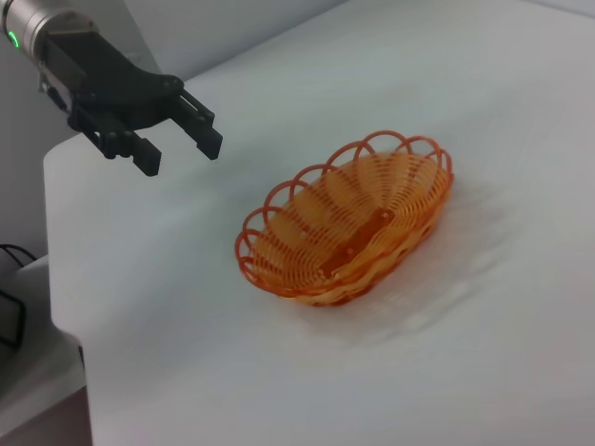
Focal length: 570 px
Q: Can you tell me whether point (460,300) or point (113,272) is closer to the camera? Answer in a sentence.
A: The closer one is point (460,300).
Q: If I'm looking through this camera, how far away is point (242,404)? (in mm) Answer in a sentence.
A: I'd estimate 412 mm.
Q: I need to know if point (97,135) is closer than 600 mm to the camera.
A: Yes
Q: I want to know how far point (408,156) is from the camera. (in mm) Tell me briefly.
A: 503 mm, roughly.
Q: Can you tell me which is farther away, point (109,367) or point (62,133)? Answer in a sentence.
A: Point (62,133) is farther.
